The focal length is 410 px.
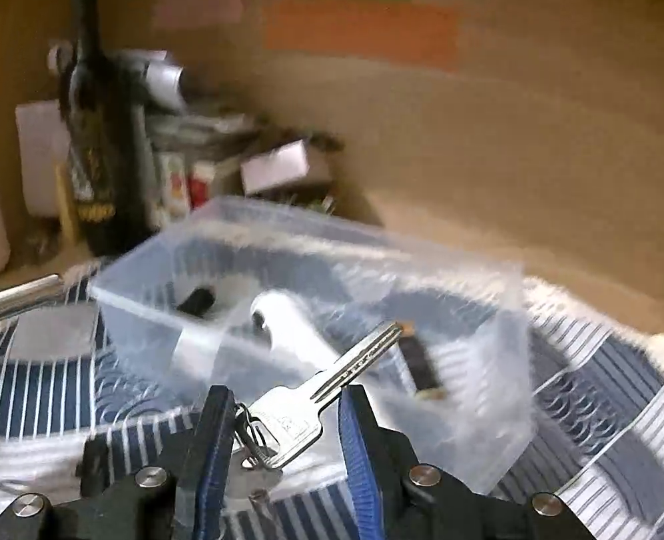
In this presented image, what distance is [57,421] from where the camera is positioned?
0.21 m

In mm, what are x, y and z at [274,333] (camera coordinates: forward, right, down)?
(262, -37, 41)

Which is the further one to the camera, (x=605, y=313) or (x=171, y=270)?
(x=605, y=313)

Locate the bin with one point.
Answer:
(308, 291)

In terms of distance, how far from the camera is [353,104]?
1.336 ft

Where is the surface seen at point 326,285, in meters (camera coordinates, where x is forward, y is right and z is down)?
(0.373, -0.005, 0.014)

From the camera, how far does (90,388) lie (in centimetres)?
23.7

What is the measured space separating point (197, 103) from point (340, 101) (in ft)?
0.51

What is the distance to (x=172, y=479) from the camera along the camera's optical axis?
7.0cm

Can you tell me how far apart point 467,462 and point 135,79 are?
1.379ft

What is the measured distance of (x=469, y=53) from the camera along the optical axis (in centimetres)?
33.6

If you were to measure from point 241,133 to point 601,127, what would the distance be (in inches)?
13.89

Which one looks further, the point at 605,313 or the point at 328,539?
the point at 605,313

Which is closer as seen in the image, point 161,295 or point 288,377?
point 288,377

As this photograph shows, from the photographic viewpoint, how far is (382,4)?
0.34 meters

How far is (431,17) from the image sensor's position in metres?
0.33

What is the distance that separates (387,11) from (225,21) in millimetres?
194

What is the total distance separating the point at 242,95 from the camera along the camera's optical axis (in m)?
0.45
